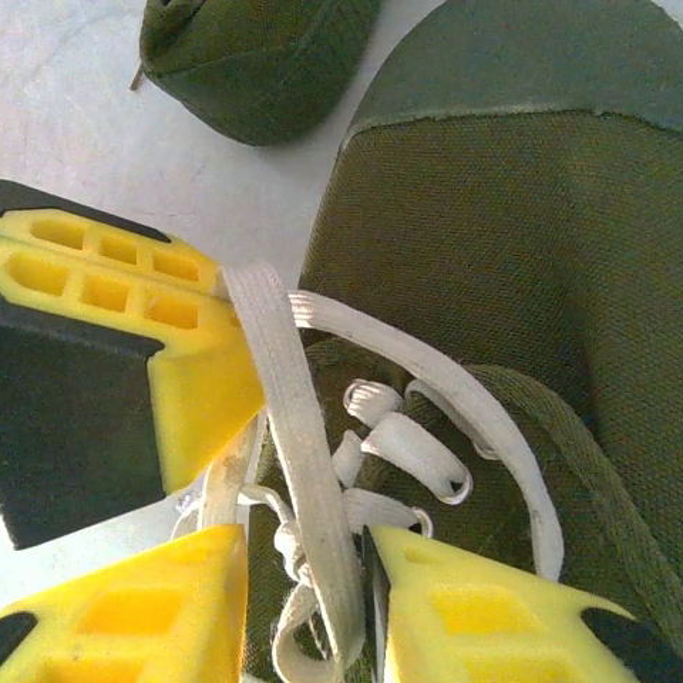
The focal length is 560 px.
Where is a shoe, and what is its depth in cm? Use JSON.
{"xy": [261, 70], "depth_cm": 16.8}
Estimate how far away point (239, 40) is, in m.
0.16
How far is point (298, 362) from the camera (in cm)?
9.4
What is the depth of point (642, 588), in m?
0.09
